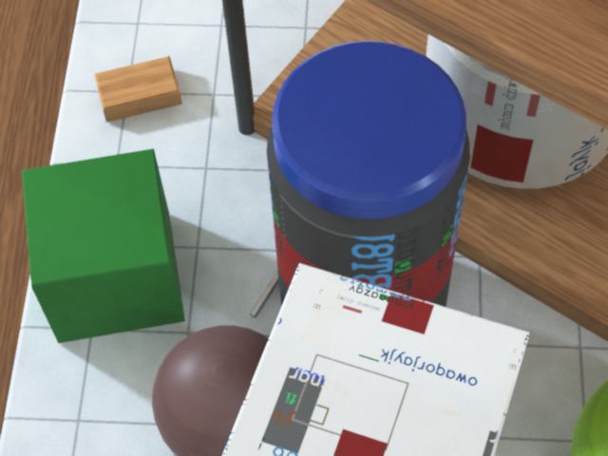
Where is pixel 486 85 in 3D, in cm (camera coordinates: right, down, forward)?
(7.1, -5.5, 48.5)

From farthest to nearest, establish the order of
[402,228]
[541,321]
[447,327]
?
[541,321] > [402,228] > [447,327]

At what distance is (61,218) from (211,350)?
84 millimetres

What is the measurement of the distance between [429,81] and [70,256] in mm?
161

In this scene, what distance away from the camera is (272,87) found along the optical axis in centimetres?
57.4

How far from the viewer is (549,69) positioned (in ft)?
1.35

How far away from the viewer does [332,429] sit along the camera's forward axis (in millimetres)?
322

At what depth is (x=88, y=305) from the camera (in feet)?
1.65

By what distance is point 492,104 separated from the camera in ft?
1.62

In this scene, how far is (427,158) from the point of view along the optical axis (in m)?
0.40

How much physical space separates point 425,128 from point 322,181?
0.04 metres

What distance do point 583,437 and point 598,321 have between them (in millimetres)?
74

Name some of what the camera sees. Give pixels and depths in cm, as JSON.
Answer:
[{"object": "jar", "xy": [369, 169], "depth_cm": 40.0}, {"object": "block", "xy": [138, 88], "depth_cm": 57.7}]

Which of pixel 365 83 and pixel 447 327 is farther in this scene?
pixel 365 83

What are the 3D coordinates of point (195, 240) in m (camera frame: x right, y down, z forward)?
(-0.048, 0.006, 0.550)

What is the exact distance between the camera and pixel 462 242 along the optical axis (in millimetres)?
535

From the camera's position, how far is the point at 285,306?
1.114 feet

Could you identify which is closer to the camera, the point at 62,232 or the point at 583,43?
the point at 583,43
